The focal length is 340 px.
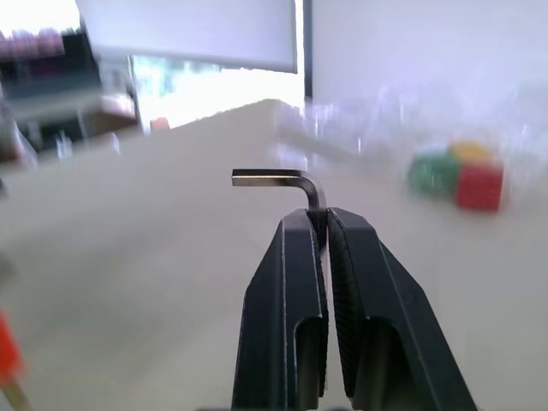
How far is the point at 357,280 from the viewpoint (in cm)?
6.5

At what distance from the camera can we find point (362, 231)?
0.076 meters

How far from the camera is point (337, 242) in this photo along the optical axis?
0.260 feet

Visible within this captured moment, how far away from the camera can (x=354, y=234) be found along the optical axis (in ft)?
0.247

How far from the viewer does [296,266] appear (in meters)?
0.068

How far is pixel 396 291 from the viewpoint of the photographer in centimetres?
6.4

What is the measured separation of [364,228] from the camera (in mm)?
78
